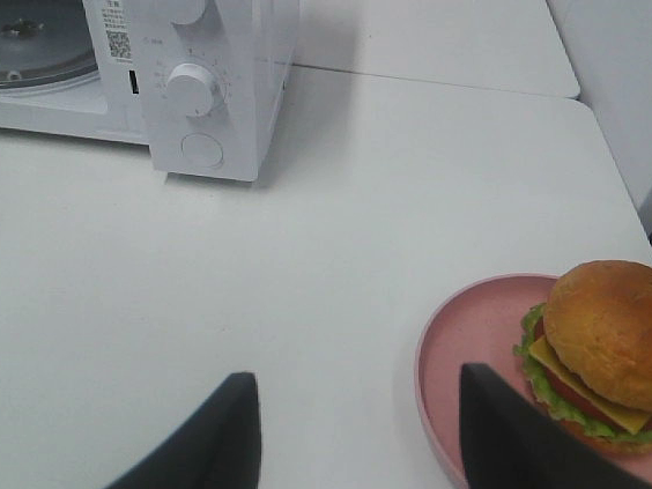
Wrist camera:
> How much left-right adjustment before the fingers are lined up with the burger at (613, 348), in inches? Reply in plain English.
In the left-right direction, the burger at (613, 348) is displaced from the claw by 6.2 in right.
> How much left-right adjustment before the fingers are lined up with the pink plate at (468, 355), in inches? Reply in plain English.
In the left-right direction, the pink plate at (468, 355) is displaced from the claw by 3.5 in right.
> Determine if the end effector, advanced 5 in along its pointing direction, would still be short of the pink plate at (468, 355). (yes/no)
Yes
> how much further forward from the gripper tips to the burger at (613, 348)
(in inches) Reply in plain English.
For the fingertips to be even with the burger at (613, 348), the arm must advance 7.8 in.
